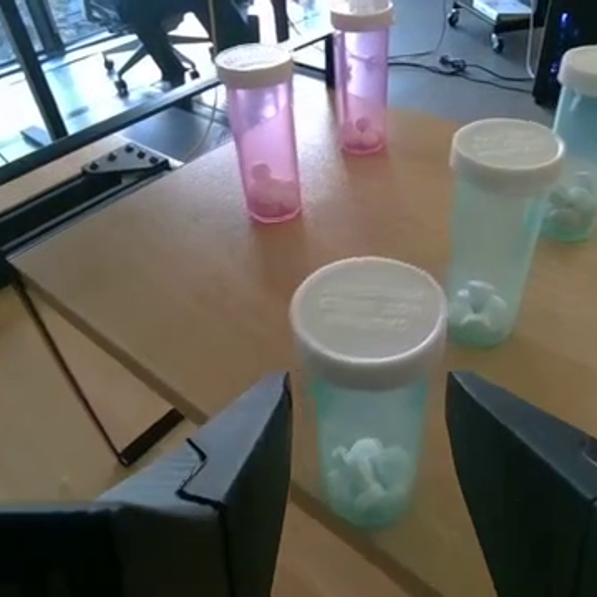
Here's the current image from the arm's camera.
1. If the pink bottle @ (256, 67) and the cap @ (370, 299) swapped places, would the pink bottle @ (256, 67) end up closer to the camera than it is now? Answer in JSON.
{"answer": "yes"}
2. Exchanging the pink bottle @ (256, 67) with the cap @ (370, 299), does the pink bottle @ (256, 67) travel toward the image's left or right side? Answer in JSON.
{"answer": "right"}
3. A box must be placed so both the pink bottle @ (256, 67) and the cap @ (370, 299) are to its right in the image. Which one should it sit just beside, the cap @ (370, 299) or the pink bottle @ (256, 67)? Answer in JSON.
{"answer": "the pink bottle"}
